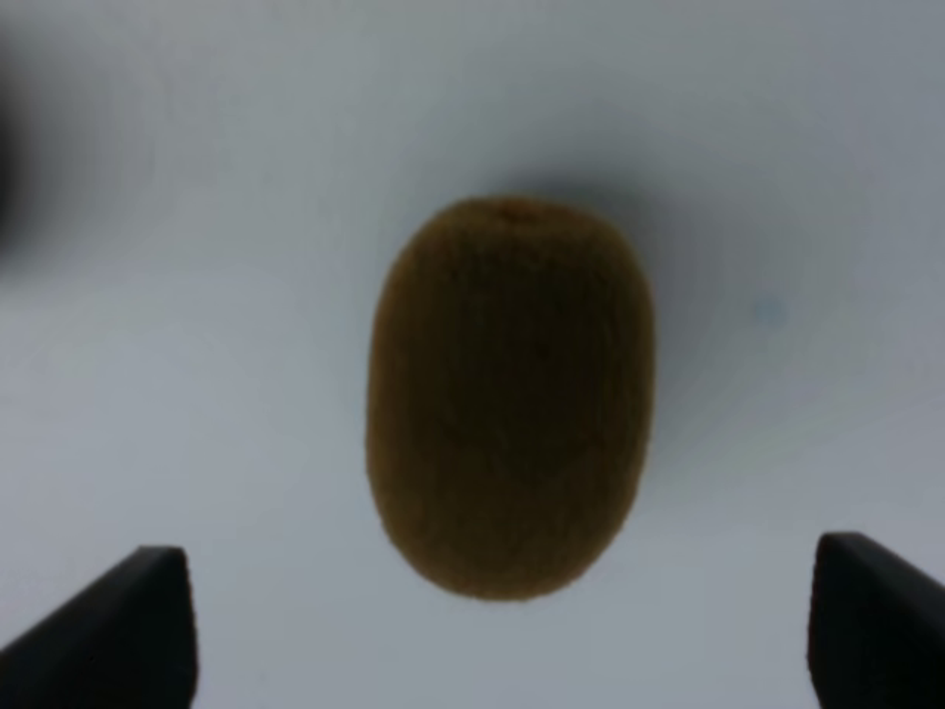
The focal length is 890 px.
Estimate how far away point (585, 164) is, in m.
0.183
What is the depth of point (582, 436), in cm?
15.5
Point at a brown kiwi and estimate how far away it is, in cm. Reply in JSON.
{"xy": [510, 390], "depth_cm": 15.0}
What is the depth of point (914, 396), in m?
0.198
